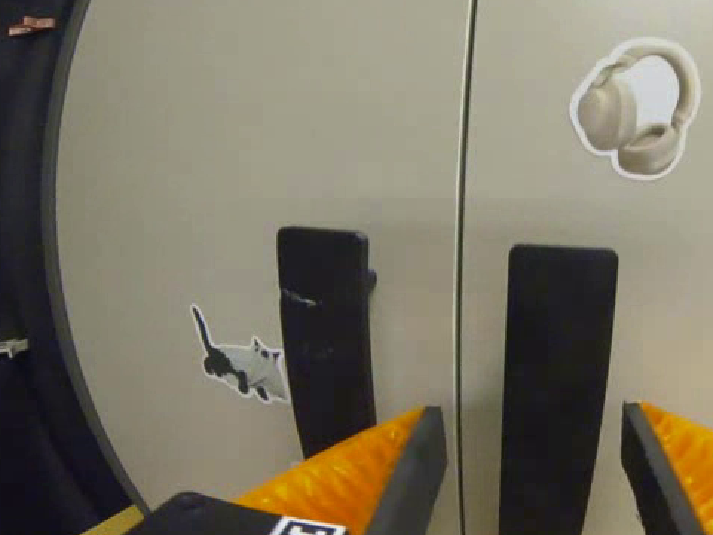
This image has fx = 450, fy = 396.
Operator: I'm trying to tell which is farther from the camera, the point at (406, 46) or the point at (670, 445).
Robot: the point at (406, 46)
Operator: which one closer to camera, the point at (458, 86) or the point at (695, 517)?
Robot: the point at (695, 517)
Operator: How far is the point at (410, 46) from where the picture was taken?
Robot: 6.1 in
Operator: What's the z-distance of the point at (477, 113) from the camera?
Robot: 5.9 in
